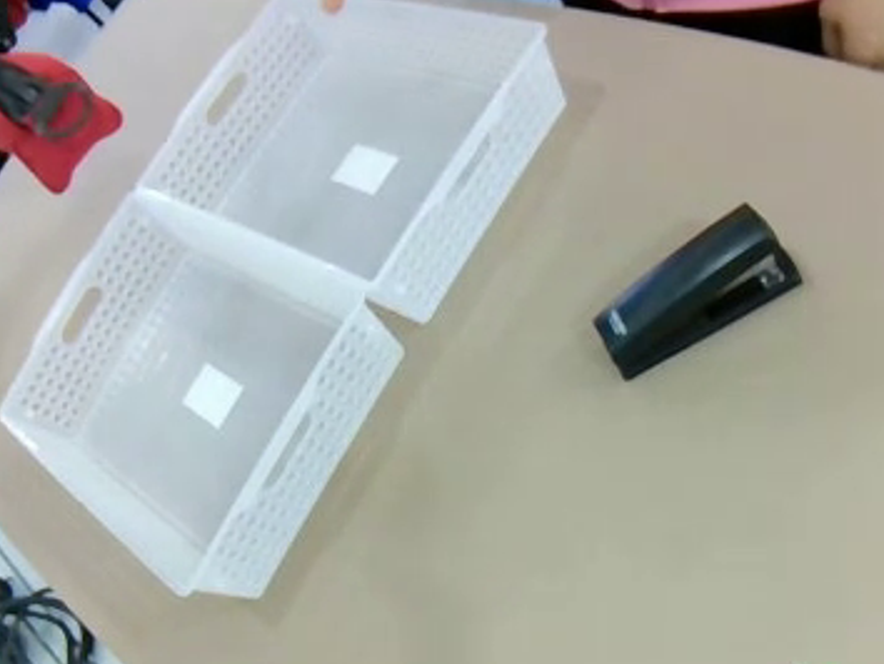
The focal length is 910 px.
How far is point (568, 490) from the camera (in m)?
0.518
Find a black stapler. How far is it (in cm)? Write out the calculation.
Pixel: (730, 270)
Endpoints: (601, 341), (777, 240)
Apparent size = √((777 − 601)² + (341 − 240)²) = 203 px
Actual size ≈ 11.2 cm
Distance from the camera = focal length × actual size ÷ apparent size = 910 × 11.2 ÷ 203 = 50.2 cm
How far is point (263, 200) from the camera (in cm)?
70.4
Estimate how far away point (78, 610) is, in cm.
63.9
